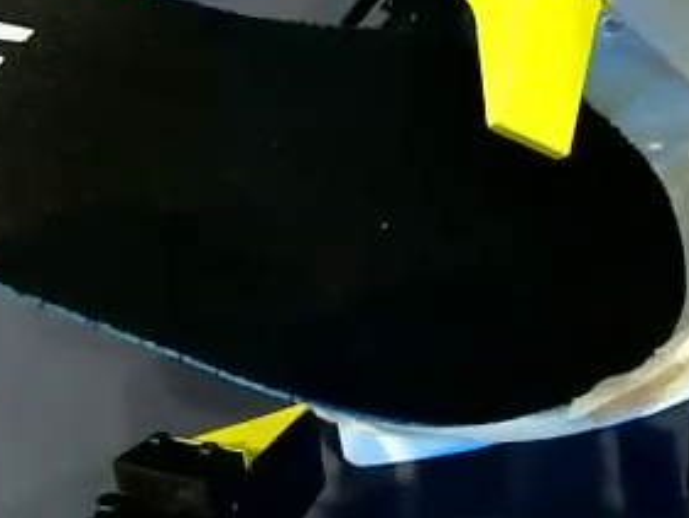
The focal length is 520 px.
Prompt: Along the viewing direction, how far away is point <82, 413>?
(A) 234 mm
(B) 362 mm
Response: A

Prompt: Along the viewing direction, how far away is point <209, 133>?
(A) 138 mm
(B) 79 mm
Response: B

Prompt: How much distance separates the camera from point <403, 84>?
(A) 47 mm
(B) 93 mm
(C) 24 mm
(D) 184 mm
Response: B

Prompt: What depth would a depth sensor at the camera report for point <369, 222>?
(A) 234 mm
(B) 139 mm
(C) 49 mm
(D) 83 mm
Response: D

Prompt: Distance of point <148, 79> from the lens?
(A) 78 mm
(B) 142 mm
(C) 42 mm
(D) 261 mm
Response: A

